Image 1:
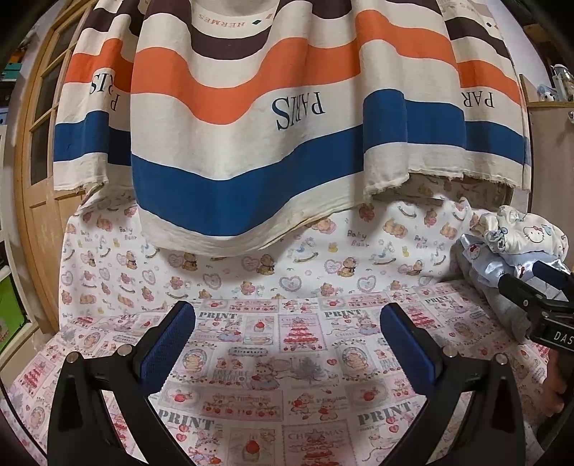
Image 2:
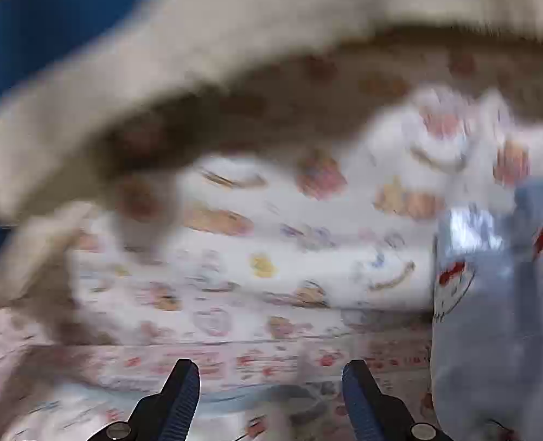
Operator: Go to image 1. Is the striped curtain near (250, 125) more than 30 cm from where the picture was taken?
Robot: No
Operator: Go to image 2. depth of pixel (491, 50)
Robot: 23.3 cm
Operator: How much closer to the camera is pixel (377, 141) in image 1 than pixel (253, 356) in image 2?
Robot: 4.0 cm
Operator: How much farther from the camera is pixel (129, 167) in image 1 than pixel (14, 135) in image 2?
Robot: 18.6 cm
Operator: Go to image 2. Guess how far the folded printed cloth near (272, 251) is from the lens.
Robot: 23.6 cm
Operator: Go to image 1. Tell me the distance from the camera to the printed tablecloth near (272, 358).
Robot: 20.8 cm
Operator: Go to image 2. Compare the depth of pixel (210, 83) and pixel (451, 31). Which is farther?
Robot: Pixel (451, 31)
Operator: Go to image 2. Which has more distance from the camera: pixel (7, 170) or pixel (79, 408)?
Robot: Pixel (79, 408)
